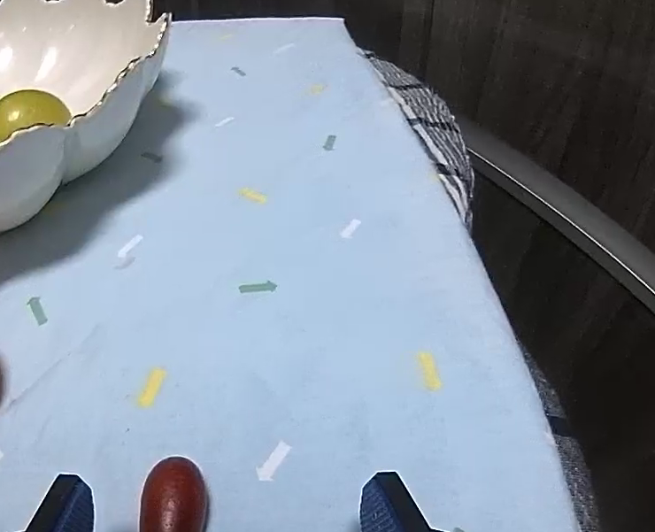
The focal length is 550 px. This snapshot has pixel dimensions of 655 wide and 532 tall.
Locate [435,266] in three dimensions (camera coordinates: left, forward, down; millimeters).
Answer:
(-44, 220, -1)

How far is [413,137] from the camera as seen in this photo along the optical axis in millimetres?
286

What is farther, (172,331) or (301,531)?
(172,331)

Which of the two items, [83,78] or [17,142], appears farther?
[83,78]

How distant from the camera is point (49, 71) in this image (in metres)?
0.321

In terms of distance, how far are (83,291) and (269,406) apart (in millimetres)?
93

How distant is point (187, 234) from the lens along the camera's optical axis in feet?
0.755

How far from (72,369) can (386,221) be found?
5.65 inches

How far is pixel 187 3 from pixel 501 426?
67.0cm

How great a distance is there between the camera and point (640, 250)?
334 millimetres

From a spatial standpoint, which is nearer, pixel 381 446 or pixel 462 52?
pixel 381 446

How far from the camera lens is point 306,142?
0.286 meters

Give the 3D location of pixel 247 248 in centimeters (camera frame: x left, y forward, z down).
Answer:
(3.3, 22.5, -0.7)

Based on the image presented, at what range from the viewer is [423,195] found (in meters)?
0.252

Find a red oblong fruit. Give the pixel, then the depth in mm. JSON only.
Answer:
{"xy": [172, 514], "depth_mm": 129}

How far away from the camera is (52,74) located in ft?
1.049

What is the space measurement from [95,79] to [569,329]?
390mm

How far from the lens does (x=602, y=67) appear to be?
0.994 feet
